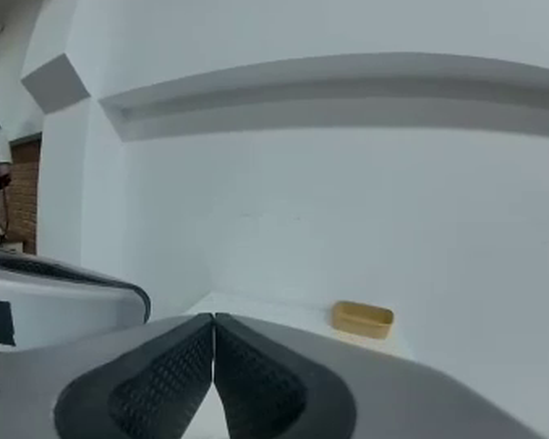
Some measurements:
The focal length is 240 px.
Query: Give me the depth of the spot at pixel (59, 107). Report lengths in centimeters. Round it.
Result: It's 76 cm away.
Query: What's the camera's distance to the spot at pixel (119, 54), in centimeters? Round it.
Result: 71 cm or so.
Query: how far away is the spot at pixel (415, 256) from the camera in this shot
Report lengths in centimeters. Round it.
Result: It's 73 cm away.
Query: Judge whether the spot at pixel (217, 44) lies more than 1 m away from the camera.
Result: No.
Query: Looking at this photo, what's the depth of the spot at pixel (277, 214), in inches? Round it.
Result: The camera is 32 in from the spot at pixel (277, 214).
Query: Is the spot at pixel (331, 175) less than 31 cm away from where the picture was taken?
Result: No.
